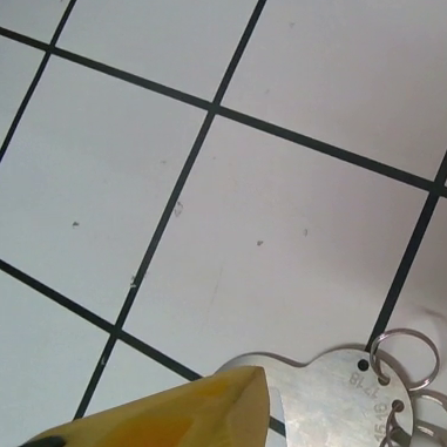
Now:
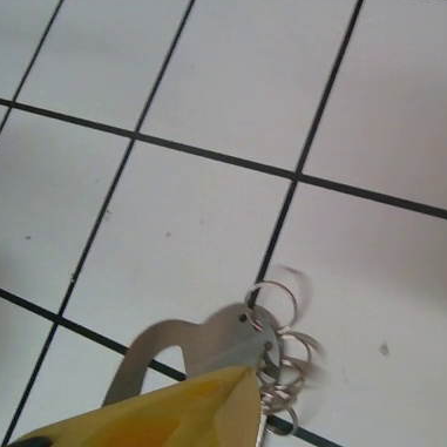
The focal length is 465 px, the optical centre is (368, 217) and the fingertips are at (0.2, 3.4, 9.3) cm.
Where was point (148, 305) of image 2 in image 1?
[233, 329]
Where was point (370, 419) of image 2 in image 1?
out of view
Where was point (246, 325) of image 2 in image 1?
[368, 376]
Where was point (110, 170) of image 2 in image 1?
[182, 151]
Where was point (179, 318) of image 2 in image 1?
[274, 351]
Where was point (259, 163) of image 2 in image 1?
[386, 165]
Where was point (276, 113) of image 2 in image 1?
[408, 100]
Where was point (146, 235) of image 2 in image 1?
[230, 240]
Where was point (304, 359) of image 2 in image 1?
[446, 428]
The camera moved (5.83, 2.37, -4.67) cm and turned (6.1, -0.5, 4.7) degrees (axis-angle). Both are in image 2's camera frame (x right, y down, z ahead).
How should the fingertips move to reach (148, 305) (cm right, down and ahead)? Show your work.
In image 1: (233, 329)
Lens distortion: small
Without the rotation = (233, 329) rotated by (-6.1, 0.5, -4.7) degrees = (245, 394)
Shift in x = 245 - 148 = 97 px
Pixels from centre = 245 - 368 = -123 px
Depth = (focal length * move right - pixels from centre * move ahead) / shift = (465 * 5.83 - (-123) * (-4.67)) / 97 = (2710.95 - 574.41) / 97 = 2136.54 / 97 = 22.0 cm
Right of the camera = (x - centre x) * depth / focal length = (148 - 368) * 22.0 / 465 = -10.4 cm
Down from the camera = (y - centre y) * depth / focal length = (305 - 217) * 22.0 / 465 = 4.2 cm
Offset = (right, down, depth) - fingertips = (-10.4, 4.2, 22.0) - (0.2, 3.4, 9.3) = (-10.6, 0.8, 12.7) cm
Between the fingers? no
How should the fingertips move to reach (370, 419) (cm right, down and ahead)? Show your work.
In image 1: out of view, so can't triangulate
Estimated depth: about 17.7 cm
Right of the camera = (x - centre x) * depth / focal length = (370 - 368) * 17.7 / 465 = 0.1 cm
Down from the camera = (y - centre y) * depth / focal length = (419 - 217) * 17.7 / 465 = 7.7 cm
Offset = (right, down, depth) - fingertips = (0.1, 7.7, 17.7) - (0.2, 3.4, 9.3) = (-0.1, 4.3, 8.4) cm
Between the fingers? no
